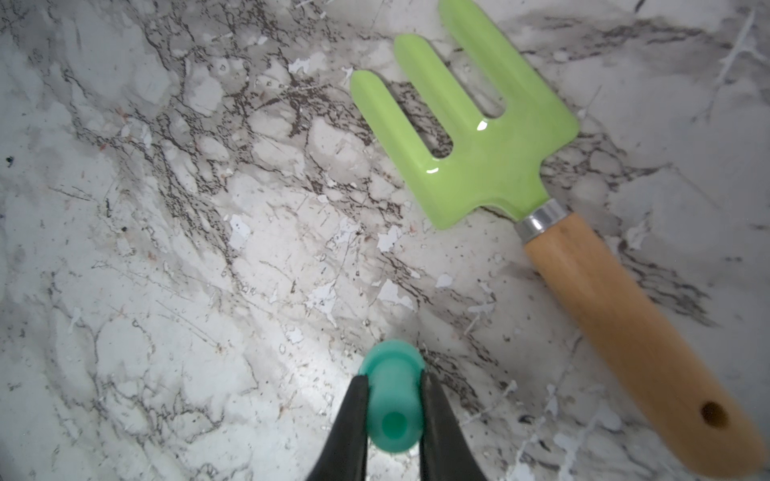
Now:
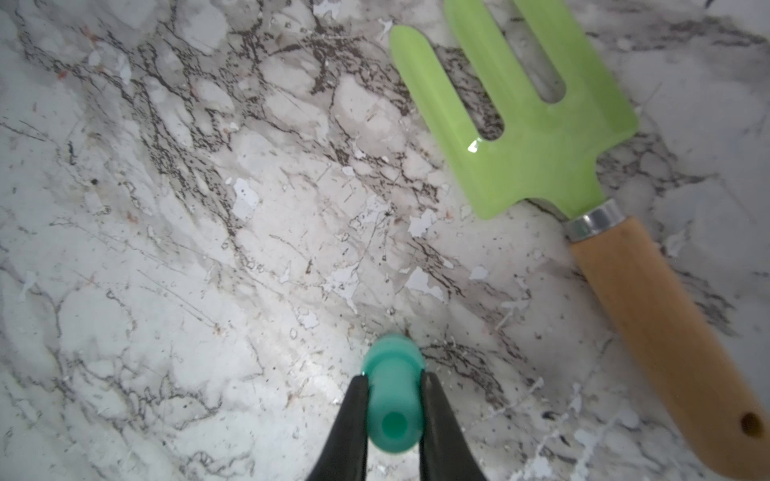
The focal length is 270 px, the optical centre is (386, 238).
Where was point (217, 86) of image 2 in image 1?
[216, 140]
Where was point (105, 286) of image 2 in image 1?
[131, 316]
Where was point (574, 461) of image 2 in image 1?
[557, 467]
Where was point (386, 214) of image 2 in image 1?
[357, 233]
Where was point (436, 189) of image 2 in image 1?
[399, 206]
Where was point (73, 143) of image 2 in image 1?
[109, 200]
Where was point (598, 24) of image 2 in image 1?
[535, 42]
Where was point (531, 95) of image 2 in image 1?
[475, 113]
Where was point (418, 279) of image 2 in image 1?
[389, 291]
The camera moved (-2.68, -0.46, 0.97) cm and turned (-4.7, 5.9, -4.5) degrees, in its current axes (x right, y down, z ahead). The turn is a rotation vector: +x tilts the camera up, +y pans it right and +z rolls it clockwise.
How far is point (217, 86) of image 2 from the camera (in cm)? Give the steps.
Same point in image 1: (216, 140)
Lens distortion: small, but non-square pixels can throw off triangulation
Estimated depth: about 12.6 cm
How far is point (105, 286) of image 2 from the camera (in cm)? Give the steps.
Same point in image 1: (131, 316)
Lens distortion: small
Without the rotation = (131, 316) rotated by (4.7, -5.9, 4.5) degrees = (73, 277)
Disparity in x = 73 - 105 = -32 px
Pixels from centre = 73 - 386 = -313 px
Depth = (focal length * move right - pixels from centre * move ahead) / disparity = (270 * (-2.68) - (-313) * 0.97) / (-32) = (-723.6 - (-303.61)) / (-32) = -419.99 / (-32) = 13.1 cm
